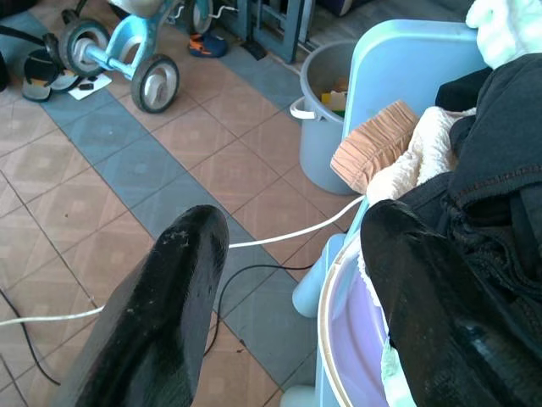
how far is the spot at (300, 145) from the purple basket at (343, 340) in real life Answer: Approximately 73.2 centimeters.
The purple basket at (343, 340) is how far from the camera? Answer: Approximately 31.7 centimeters.
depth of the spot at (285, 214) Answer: Approximately 96.3 centimeters.
